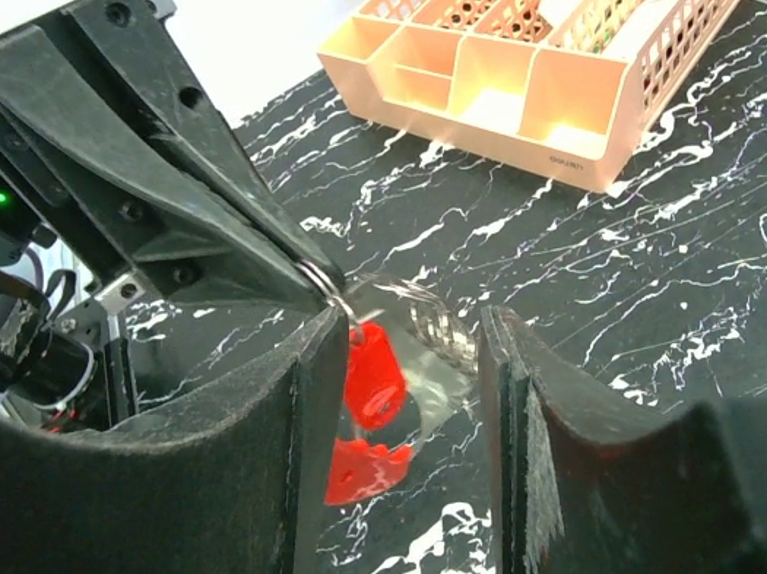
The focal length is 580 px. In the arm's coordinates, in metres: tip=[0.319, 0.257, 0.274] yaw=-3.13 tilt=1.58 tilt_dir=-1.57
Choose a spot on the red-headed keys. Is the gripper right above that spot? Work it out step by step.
Red-headed keys: at (371, 368)
Going straight down, the gripper lands at: (557, 545)
Error right in the picture ≈ -0.024 m
Error up in the picture ≈ 0.004 m
Picture right, in the arm's axes = (cos(yaw), sin(yaw)) = (cos(-3.13), sin(-3.13)) = (-1.000, -0.012)
Picture up, in the arm's axes = (-sin(yaw), cos(yaw)) = (0.012, -1.000)
Move = error right × picture right + error up × picture up = -0.024 × (-1.000, -0.012) + 0.004 × (0.012, -1.000) = (0.024, -0.004) m
Goal = tip + move = (0.319, 0.257) + (0.024, -0.004) = (0.343, 0.253) m
Length of the move = √(0.024² + (-0.004)²) = 0.024 m
Lined up (within 0.02 m)? 0.024 ≥ 0.02, so no
